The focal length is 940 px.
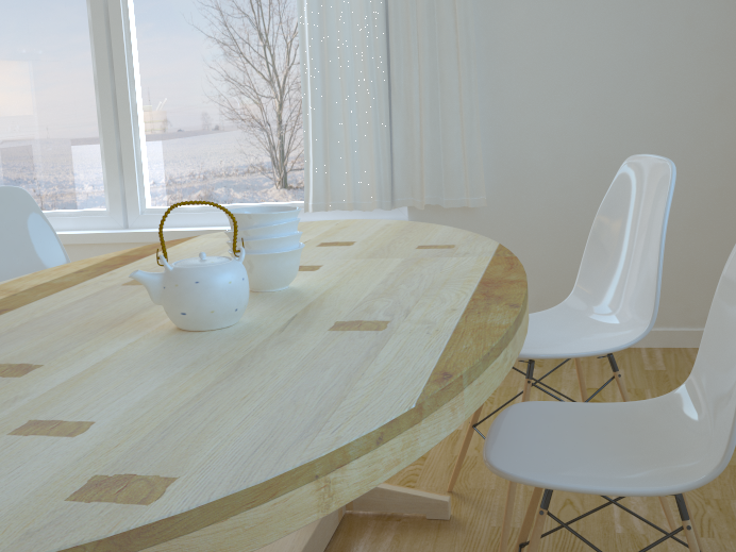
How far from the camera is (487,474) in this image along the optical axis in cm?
274

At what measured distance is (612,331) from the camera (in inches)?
94.2

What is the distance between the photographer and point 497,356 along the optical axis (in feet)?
4.52

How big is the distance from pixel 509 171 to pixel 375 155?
561mm

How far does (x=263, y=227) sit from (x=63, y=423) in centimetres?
72

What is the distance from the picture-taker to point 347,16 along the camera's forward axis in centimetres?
383

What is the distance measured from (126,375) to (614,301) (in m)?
1.50

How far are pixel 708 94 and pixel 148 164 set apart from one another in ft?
8.07

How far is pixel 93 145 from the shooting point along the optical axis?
4398mm

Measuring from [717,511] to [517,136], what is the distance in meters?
1.86

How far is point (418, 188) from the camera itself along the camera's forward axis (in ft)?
12.8

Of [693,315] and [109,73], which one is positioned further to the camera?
[109,73]

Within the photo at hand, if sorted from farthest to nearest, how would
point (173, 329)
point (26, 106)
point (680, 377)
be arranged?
point (26, 106) → point (680, 377) → point (173, 329)

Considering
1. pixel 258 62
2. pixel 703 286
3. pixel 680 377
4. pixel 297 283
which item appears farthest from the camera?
pixel 258 62

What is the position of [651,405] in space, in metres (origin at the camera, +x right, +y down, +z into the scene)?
(0.54, 0.24, 1.82)

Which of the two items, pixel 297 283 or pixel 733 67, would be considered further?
pixel 733 67

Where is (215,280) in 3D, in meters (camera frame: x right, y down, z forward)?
(-0.24, 0.01, 1.51)

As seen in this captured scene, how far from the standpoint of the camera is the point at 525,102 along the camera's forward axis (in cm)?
383

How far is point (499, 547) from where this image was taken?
2254 mm

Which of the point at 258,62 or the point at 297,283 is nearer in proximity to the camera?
the point at 297,283

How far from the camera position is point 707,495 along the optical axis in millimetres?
2535

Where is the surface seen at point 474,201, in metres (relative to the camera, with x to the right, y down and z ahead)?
(0.44, -0.31, 3.87)

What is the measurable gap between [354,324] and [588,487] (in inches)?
17.3
